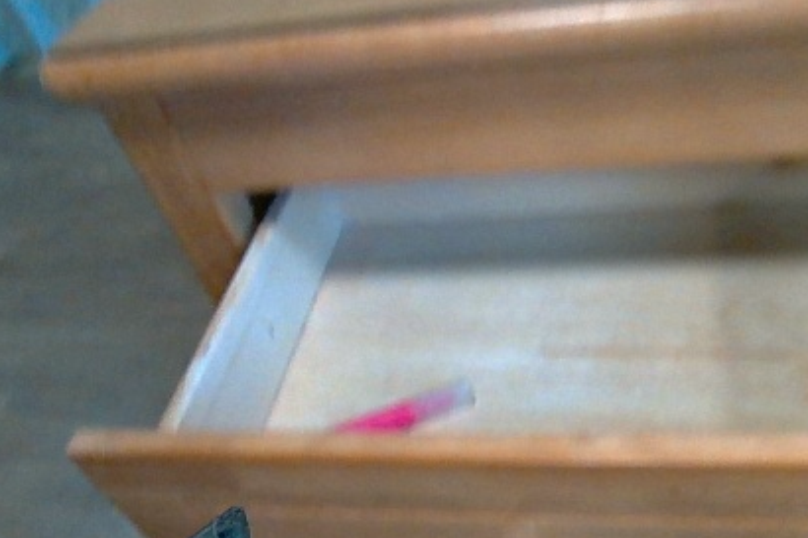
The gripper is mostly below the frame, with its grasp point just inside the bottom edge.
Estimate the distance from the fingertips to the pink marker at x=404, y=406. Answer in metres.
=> 0.357
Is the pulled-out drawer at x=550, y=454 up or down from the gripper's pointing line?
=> down
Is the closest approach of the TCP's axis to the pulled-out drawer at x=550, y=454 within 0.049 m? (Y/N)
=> N
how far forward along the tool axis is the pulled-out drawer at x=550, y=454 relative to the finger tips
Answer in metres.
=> 0.155
